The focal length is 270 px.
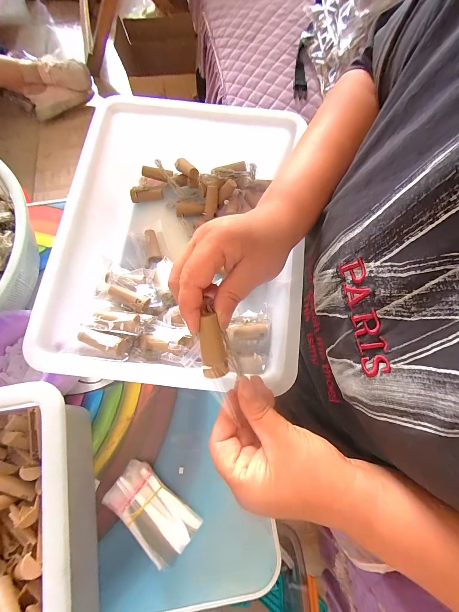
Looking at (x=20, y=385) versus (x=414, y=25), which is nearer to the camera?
(x=414, y=25)

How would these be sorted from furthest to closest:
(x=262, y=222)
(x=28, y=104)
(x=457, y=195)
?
1. (x=28, y=104)
2. (x=262, y=222)
3. (x=457, y=195)

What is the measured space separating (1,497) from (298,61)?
2.960 feet

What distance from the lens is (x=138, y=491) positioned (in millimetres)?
332

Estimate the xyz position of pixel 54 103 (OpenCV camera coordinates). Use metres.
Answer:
(-0.720, -0.832, 1.092)

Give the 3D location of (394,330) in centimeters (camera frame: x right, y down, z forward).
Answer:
(11.4, 1.7, 18.2)

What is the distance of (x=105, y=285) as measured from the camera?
35.6 centimetres

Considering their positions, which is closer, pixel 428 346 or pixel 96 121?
pixel 428 346

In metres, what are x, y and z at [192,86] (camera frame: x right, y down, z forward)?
(-0.147, -0.867, 1.049)

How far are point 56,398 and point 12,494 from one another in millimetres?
104

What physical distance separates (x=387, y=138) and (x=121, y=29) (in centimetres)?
129.6

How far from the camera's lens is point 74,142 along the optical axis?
1099 millimetres

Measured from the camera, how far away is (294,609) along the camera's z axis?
61.0 cm

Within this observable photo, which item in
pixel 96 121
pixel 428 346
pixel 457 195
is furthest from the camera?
pixel 96 121

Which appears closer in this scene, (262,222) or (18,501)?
(262,222)

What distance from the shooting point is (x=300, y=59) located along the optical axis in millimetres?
600

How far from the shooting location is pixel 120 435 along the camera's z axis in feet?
1.18

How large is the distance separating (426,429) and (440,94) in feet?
0.66

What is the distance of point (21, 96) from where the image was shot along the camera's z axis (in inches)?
41.05

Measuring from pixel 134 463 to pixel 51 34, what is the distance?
1.91m

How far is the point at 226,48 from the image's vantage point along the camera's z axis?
2.171ft

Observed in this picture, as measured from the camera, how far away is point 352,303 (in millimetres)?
204

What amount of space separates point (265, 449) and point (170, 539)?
0.765ft
